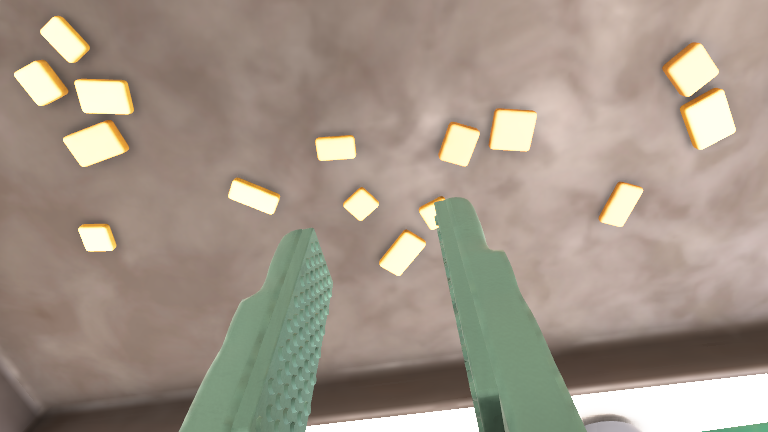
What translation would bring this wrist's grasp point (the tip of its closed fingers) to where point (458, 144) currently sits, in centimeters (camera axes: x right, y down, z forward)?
(3.5, -3.6, 5.4)

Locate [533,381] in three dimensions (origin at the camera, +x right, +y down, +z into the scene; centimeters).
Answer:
(2.2, 2.5, 6.5)

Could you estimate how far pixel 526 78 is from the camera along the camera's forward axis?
0.193 meters

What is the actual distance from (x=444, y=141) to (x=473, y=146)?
0.014 m

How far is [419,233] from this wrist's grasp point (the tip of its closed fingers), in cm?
8.6

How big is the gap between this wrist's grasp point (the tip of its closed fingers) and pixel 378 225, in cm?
8.2

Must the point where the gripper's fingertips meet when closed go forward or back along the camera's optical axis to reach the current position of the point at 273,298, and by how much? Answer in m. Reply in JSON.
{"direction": "back", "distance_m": 0.045}

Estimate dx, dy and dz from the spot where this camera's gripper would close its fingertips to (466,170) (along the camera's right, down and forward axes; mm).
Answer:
(41, -26, 67)

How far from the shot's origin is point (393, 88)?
196mm

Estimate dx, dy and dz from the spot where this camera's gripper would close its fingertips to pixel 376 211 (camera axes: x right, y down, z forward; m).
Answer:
(-0.003, -0.006, 0.078)

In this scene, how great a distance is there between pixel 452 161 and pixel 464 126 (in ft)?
0.056

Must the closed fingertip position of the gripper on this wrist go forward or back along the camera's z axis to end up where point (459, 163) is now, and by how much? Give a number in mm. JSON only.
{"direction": "forward", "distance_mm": 58}

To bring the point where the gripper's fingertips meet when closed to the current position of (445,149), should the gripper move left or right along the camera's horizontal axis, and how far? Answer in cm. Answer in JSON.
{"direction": "right", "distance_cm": 2.9}

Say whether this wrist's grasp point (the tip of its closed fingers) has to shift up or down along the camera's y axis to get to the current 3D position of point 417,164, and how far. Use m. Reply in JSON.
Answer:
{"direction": "up", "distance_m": 0.028}

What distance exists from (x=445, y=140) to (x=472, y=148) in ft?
0.043

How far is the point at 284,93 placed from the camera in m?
0.197

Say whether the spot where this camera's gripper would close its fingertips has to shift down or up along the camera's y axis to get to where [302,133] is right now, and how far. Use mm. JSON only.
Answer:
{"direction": "up", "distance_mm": 42}

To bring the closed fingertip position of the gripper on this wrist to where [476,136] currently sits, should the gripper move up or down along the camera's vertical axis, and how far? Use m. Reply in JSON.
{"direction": "up", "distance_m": 0.040}

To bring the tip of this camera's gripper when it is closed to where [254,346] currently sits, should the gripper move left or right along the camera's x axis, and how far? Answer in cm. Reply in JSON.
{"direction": "left", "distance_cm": 2.5}

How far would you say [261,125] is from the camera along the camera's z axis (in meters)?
0.204
